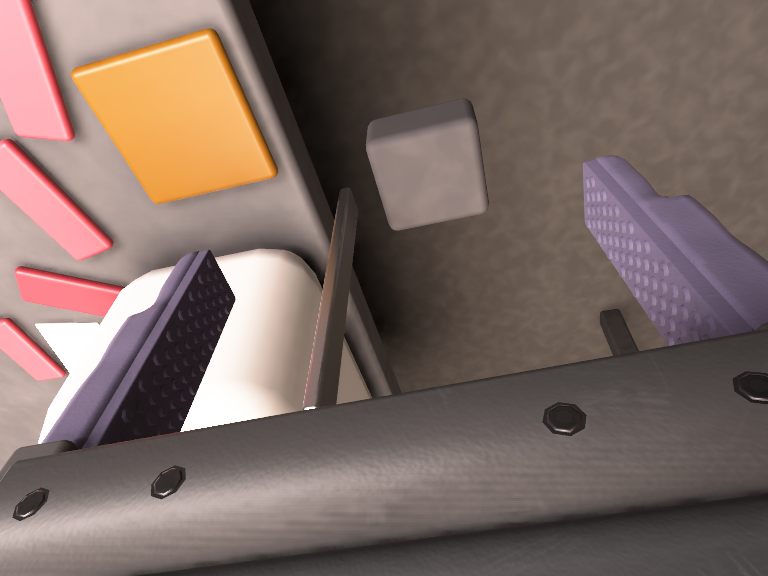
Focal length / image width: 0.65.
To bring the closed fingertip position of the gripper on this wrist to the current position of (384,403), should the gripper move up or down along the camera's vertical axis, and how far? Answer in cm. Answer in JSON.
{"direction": "down", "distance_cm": 3.1}

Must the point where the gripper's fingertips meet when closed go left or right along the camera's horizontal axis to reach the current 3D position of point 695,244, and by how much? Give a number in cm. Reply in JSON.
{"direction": "right", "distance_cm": 5.7}

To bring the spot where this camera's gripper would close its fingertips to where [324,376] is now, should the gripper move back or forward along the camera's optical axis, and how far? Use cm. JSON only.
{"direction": "forward", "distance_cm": 12.1}

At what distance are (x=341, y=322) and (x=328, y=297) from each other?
1.8 centimetres

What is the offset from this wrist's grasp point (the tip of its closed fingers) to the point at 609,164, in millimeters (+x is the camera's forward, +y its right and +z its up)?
(-21, 56, 16)

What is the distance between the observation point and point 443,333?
1.654 meters

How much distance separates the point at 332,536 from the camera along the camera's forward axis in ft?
0.176

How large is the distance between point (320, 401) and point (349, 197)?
0.199 m

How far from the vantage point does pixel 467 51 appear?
1072 millimetres

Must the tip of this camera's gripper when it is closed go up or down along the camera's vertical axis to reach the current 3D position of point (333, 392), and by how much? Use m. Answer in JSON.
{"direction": "down", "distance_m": 0.074}

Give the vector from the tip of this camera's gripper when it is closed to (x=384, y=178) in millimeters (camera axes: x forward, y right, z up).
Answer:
(262, -3, 74)

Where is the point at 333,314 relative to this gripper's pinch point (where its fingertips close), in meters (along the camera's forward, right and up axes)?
(0.157, -0.034, -0.032)

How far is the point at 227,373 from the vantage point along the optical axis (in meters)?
0.373

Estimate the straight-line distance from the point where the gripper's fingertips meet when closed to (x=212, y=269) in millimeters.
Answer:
56

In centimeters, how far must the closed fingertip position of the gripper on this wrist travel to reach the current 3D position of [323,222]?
37.7

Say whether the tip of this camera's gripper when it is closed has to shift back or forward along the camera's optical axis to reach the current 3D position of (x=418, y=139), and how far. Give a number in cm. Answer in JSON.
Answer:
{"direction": "forward", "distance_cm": 23.9}

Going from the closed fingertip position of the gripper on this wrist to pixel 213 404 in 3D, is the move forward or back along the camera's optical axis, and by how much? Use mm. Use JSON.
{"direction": "forward", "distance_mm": 207}

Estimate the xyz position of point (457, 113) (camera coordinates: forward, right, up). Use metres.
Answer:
(0.393, 0.057, 0.136)

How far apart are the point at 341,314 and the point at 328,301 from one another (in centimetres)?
1.6

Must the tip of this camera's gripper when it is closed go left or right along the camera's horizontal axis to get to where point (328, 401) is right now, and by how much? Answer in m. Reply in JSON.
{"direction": "left", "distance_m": 0.033}
